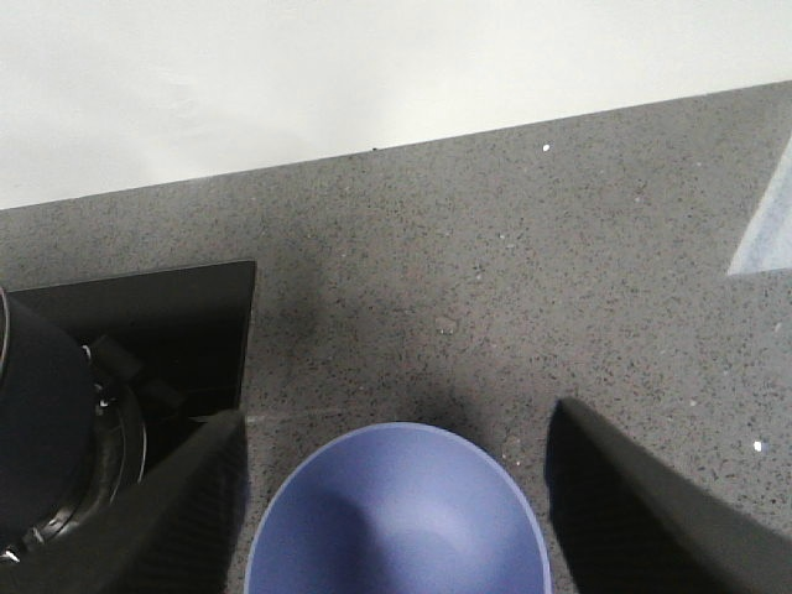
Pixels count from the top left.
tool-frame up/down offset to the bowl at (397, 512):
down by 0.186 meters
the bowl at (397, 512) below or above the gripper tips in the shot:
below
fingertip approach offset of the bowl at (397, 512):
0.195 meters
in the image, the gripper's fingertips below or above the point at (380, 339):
below
